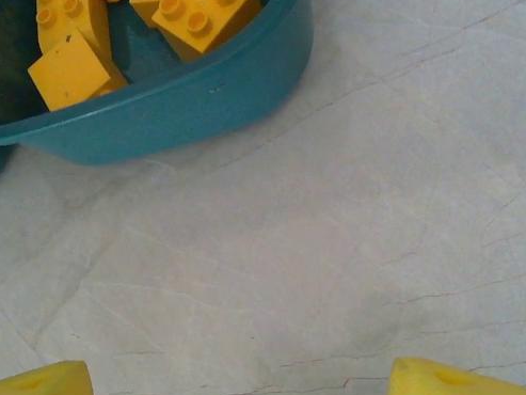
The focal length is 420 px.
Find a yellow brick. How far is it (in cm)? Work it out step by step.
Pixel: (69, 75)
Edges: (45, 103), (99, 56)
Size in pixels = √((99 - 45)² + (103 - 56)²) = 72 px
Actual size ≈ 3.2 cm
Depth = focal length × actual size / size in pixels = 420 × 3.2 / 72 = 18.7 cm
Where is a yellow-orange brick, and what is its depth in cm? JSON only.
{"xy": [209, 8], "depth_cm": 16.1}
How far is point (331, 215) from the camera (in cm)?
17.0
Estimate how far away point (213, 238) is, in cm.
18.5
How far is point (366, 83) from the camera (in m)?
0.18
